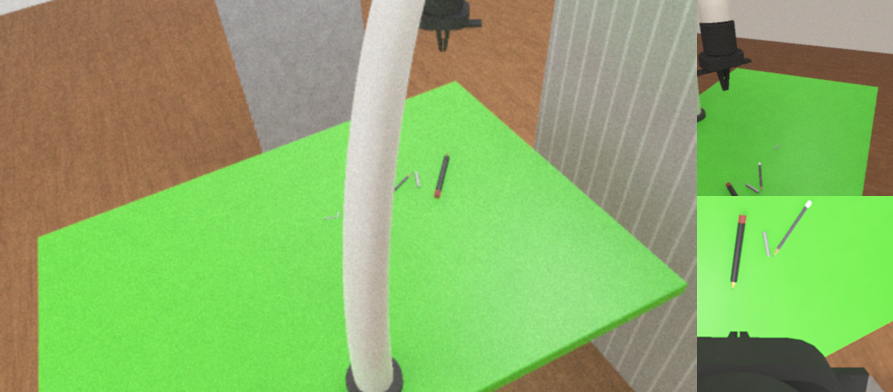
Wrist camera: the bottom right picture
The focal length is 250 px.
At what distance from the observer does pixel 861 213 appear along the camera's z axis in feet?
1.574

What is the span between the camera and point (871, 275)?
1.737ft

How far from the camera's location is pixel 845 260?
0.506 m

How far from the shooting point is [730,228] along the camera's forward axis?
1.422ft
